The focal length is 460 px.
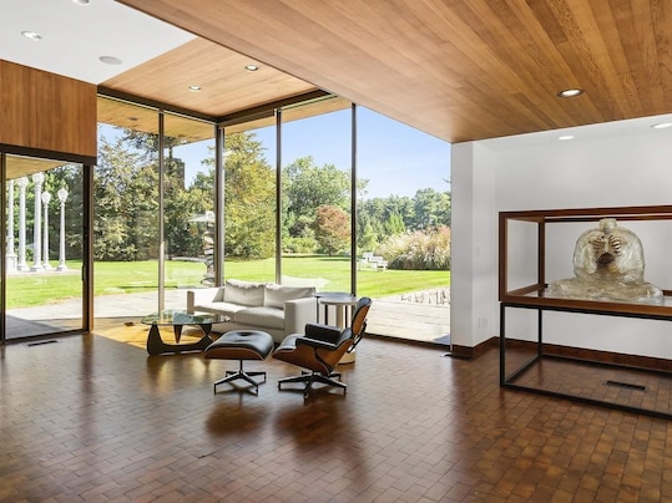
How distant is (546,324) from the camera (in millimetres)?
5790

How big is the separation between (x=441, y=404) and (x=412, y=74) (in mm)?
2696

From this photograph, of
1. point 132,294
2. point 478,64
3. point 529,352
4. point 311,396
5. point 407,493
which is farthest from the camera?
point 132,294

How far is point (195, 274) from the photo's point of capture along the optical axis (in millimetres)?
8290

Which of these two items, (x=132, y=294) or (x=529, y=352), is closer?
(x=529, y=352)

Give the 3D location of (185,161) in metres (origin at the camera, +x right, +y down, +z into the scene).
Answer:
(-2.72, -1.63, 8.15)

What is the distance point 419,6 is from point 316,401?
10.1 feet

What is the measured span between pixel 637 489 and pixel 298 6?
127 inches

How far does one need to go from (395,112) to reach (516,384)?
9.42ft

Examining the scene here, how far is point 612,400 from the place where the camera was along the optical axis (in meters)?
4.11

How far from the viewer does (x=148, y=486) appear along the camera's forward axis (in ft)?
8.41

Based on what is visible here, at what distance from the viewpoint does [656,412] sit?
3.75 meters

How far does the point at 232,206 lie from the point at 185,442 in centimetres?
575

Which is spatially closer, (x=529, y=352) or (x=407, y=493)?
(x=407, y=493)

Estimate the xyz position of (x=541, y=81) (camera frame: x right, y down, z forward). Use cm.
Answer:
(152, -126, 345)

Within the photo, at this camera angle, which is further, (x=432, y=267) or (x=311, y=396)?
(x=432, y=267)

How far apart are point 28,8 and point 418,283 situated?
5.45 meters

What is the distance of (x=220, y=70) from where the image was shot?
6.18 m

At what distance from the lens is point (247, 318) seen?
628 cm

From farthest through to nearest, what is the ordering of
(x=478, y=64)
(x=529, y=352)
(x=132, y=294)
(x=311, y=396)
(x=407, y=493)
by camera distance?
(x=132, y=294)
(x=529, y=352)
(x=311, y=396)
(x=478, y=64)
(x=407, y=493)

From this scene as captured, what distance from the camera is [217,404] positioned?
12.7 ft

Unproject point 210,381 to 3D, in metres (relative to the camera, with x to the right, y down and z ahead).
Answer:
(-1.26, 1.30, 4.51)

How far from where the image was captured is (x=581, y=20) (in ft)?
8.20
